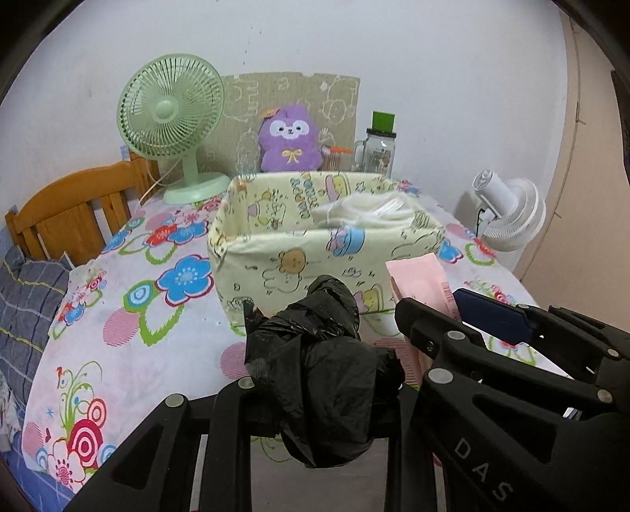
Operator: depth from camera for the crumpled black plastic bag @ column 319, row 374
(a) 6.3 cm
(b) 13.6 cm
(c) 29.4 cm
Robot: (a) 6.3 cm
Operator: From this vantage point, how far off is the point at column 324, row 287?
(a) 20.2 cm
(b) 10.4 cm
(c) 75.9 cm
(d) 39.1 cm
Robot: (b) 10.4 cm
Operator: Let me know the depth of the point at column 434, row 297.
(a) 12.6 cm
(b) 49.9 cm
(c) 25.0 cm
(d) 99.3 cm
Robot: (a) 12.6 cm
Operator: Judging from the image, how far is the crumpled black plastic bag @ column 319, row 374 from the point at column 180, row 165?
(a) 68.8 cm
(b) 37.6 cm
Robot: (a) 68.8 cm
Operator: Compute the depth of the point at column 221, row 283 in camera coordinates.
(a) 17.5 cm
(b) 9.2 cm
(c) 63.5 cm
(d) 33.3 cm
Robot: (a) 17.5 cm
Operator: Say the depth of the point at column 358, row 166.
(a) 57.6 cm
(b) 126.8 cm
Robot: (a) 57.6 cm
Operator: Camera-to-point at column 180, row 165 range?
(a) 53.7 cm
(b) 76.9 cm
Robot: (a) 53.7 cm
